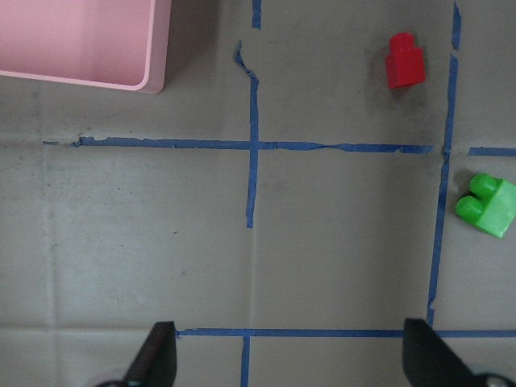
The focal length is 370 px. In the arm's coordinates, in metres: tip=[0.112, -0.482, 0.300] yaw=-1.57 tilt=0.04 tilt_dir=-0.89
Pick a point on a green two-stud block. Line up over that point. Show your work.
Green two-stud block: pixel (489, 210)
Where the gripper would land: (263, 222)
Error right in the image ≈ 0.266 m
Error up in the image ≈ 0.014 m
Image right, in the arm's axes = (cos(yaw), sin(yaw)) = (cos(-1.57), sin(-1.57)) = (0.001, -1.000)
Image up, in the arm's axes = (-sin(yaw), cos(yaw)) = (1.000, 0.001)
Move = error right * image right + error up * image up = 0.266 * (0.001, -1.000) + 0.014 * (1.000, 0.001) = (0.014, -0.266) m
New position = tip + move = (0.112, -0.482) + (0.014, -0.266) = (0.126, -0.748) m
Distance to move = sqrt(0.014^2 + (-0.266)^2) = 0.266 m
Lined up before moving (within 0.02 m)? 0.266 >= 0.02, so no
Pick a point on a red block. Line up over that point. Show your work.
Red block: pixel (405, 62)
Where the gripper would land: (263, 222)
Error right in the image ≈ 0.160 m
Error up in the image ≈ 0.183 m
Image right, in the arm's axes = (cos(yaw), sin(yaw)) = (cos(-1.57), sin(-1.57)) = (0.001, -1.000)
Image up, in the arm's axes = (-sin(yaw), cos(yaw)) = (1.000, 0.001)
Move = error right * image right + error up * image up = 0.160 * (0.001, -1.000) + 0.183 * (1.000, 0.001) = (0.183, -0.160) m
New position = tip + move = (0.112, -0.482) + (0.183, -0.160) = (0.295, -0.642) m
Distance to move = sqrt(0.183^2 + (-0.160)^2) = 0.243 m
Lined up before moving (within 0.02 m)? 0.243 >= 0.02, so no
